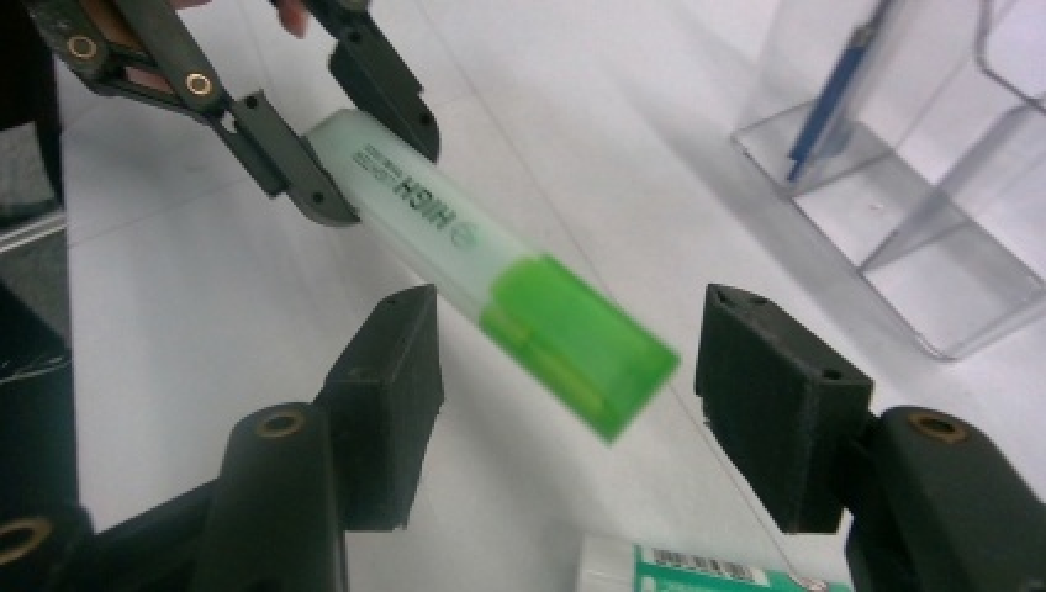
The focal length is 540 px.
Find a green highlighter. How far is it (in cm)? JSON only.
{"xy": [585, 351], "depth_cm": 11.5}
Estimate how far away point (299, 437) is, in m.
0.06
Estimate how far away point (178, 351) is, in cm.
20.8
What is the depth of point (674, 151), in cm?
24.2
